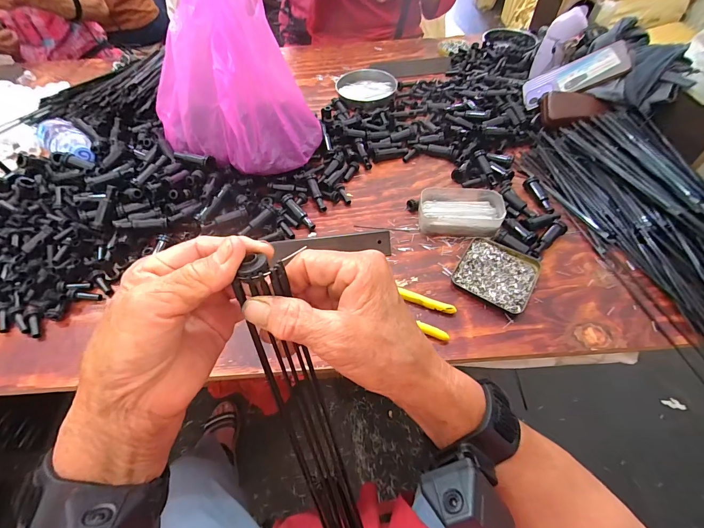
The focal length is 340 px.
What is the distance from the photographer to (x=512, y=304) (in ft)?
1.39

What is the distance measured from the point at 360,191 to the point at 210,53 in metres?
0.28

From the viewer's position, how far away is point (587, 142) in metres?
0.54

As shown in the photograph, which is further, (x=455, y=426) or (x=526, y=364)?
(x=526, y=364)

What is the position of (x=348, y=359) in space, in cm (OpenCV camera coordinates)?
(-0.2, 5.3, 18.6)

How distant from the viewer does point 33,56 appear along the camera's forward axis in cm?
104.9

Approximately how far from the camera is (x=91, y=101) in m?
0.65

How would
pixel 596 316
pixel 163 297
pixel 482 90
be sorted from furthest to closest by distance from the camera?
1. pixel 482 90
2. pixel 596 316
3. pixel 163 297

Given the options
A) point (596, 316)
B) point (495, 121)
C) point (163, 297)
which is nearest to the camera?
point (163, 297)

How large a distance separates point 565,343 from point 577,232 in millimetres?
183

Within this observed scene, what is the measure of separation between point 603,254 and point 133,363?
1.774ft

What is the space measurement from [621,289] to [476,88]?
482 mm

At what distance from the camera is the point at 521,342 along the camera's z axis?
404 millimetres

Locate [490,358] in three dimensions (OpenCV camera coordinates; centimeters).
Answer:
(16.3, 11.1, 39.7)

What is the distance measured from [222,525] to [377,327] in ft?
1.62

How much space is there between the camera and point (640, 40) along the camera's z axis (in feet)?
1.86

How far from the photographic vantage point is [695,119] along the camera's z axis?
0.47m

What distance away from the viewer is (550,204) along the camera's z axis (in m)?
0.52

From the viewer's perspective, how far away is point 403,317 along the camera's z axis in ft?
0.66

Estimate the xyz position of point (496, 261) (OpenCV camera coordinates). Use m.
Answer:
(0.197, -0.004, 0.461)

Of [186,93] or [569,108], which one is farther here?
[569,108]

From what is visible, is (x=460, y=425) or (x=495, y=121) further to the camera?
(x=495, y=121)

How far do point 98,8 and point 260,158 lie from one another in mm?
983
